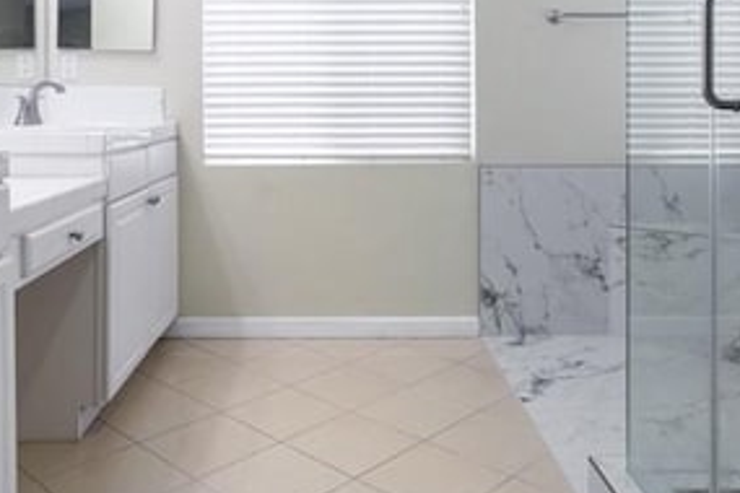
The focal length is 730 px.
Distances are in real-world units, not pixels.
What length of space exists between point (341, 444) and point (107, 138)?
44.3 inches

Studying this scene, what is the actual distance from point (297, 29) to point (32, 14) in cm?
103

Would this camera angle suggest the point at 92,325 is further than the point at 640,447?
Yes

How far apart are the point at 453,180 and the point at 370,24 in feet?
2.42

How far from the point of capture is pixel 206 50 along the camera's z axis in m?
2.91

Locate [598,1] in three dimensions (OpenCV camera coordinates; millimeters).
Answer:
(953, -1029, 2937)

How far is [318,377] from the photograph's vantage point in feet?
8.95

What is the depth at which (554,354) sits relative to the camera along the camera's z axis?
2.99m

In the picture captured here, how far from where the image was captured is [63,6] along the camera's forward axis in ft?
9.19

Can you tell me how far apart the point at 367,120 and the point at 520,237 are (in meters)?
0.81

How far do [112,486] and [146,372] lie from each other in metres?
0.79

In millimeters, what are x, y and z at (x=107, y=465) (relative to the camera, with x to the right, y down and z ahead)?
(-711, 573, 2090)

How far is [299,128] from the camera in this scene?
300 cm

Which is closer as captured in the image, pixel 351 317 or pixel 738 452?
pixel 738 452

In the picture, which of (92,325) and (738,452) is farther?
(92,325)

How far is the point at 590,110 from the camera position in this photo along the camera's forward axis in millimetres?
3034

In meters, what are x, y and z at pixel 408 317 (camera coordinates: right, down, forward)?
(0.16, 0.27, 3.15)

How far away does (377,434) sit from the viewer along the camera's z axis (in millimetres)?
2306

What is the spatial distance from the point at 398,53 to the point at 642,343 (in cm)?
160

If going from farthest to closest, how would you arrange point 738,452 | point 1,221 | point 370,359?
point 370,359
point 738,452
point 1,221

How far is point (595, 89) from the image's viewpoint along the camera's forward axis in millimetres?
3018

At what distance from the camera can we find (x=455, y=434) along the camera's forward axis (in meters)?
2.31

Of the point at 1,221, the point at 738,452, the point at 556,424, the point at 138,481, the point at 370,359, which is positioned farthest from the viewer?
the point at 370,359
